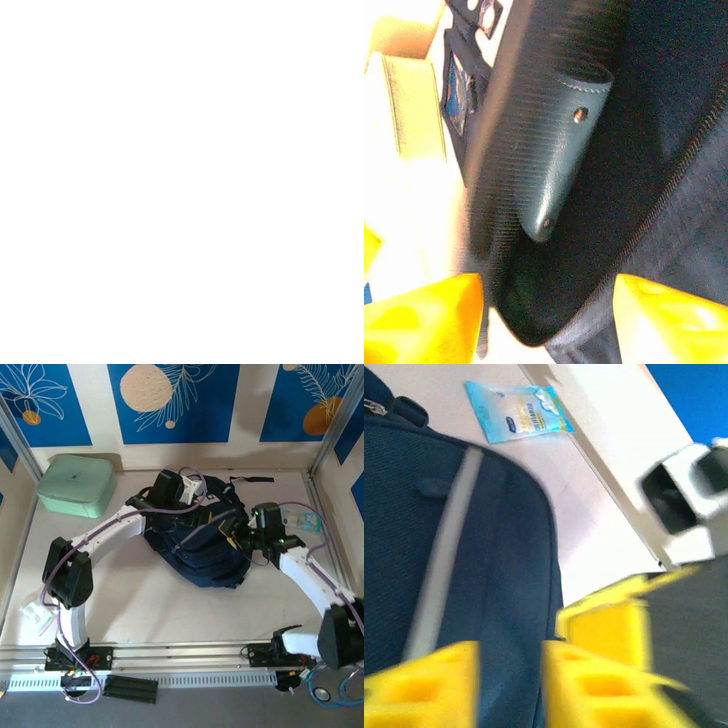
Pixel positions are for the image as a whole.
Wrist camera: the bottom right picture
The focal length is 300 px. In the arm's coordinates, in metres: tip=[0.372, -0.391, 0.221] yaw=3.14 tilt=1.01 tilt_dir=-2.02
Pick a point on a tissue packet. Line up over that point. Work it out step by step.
Tissue packet: pixel (520, 410)
Where the gripper would land: (375, 670)
Error right in the picture ≈ 0.142 m
Error up in the picture ≈ 0.356 m
Picture right, in the arm's axes = (cos(yaw), sin(yaw)) = (cos(3.14), sin(3.14)) = (-1.000, 0.002)
Picture up, in the arm's axes = (-sin(yaw), cos(yaw)) = (-0.002, -1.000)
Move = error right × picture right + error up × picture up = 0.142 × (-1.000, 0.002) + 0.356 × (-0.002, -1.000) = (-0.143, -0.356) m
Target = tip + move = (0.372, -0.391) + (-0.143, -0.356) = (0.229, -0.747) m
Length of the move = √((-0.143)² + (-0.356)²) = 0.384 m
Already lined up (within 0.02 m)? 0.384 ≥ 0.02, so no
